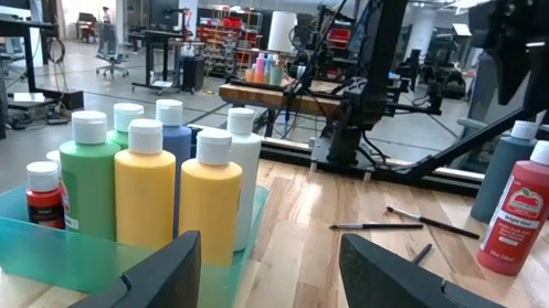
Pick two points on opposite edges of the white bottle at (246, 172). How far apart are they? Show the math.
Actual span ≈ 13.6 cm
Edges: (243, 109), (249, 230)
Span in pixels = √((249 − 243)² + (230 − 109)²) = 121 px
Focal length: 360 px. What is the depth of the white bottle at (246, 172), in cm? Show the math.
Depth = focal length × actual span ÷ span in pixels = 360 × 13.6 ÷ 121 = 40.5 cm
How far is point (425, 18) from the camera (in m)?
3.064
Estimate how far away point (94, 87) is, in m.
4.192
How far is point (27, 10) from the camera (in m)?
3.091
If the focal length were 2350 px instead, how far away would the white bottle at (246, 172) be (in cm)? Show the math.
Depth = focal length × actual span ÷ span in pixels = 2350 × 13.6 ÷ 121 = 264.1 cm
